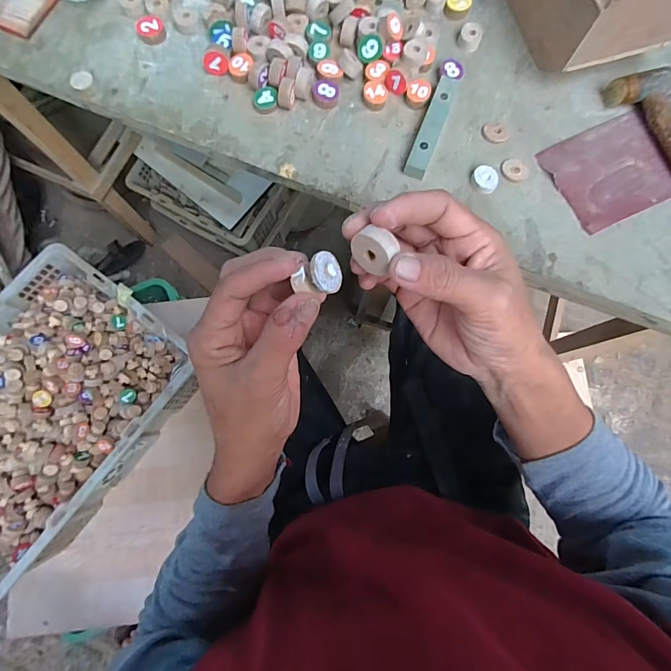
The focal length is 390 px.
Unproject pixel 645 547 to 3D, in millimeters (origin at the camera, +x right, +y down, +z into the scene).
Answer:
(214, 146, 267)

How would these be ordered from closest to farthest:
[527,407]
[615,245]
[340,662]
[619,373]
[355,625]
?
[340,662]
[355,625]
[527,407]
[615,245]
[619,373]

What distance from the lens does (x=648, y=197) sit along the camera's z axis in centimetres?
37.6

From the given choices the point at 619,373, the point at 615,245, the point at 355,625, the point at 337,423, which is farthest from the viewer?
the point at 619,373

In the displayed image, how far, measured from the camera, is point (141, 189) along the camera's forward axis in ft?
3.099

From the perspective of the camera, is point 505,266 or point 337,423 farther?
point 337,423

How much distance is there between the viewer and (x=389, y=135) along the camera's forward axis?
15.45 inches

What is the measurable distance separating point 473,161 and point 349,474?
0.376m

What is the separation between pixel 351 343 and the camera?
113.0 centimetres

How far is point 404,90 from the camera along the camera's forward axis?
394mm

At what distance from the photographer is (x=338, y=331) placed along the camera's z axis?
1137mm

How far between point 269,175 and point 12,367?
1.776 feet

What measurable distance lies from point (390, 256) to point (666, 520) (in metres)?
0.314

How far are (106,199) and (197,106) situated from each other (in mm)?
670

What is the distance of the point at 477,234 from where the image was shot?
223 mm

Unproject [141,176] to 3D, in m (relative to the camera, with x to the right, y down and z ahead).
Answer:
(-0.488, -0.400, 0.972)

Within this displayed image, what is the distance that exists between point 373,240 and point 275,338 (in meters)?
0.075

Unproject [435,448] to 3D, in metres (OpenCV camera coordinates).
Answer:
(0.115, 0.130, 0.446)

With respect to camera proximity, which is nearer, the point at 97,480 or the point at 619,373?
the point at 97,480

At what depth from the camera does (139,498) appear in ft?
2.532

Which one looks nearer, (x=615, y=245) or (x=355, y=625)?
(x=355, y=625)

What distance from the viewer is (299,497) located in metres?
0.468

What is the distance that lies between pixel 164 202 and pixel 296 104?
65.1 cm
